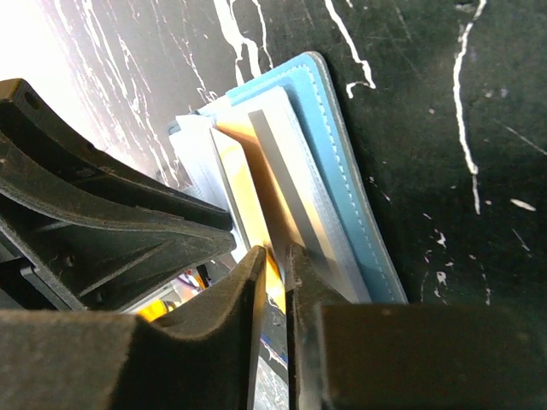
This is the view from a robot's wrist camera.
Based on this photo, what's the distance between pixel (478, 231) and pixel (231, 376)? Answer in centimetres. approximately 6.8 cm
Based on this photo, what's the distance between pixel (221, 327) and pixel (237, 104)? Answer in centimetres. approximately 9.1 cm
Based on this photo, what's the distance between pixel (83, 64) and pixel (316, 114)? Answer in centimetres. approximately 38.0 cm
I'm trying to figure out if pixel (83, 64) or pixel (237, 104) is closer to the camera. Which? pixel (237, 104)
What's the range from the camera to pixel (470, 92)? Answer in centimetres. approximately 7.1 cm
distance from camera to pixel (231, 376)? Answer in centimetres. approximately 8.8 cm
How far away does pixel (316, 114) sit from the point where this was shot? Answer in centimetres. approximately 10.7 cm
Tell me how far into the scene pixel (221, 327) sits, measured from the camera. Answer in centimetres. approximately 7.5 cm
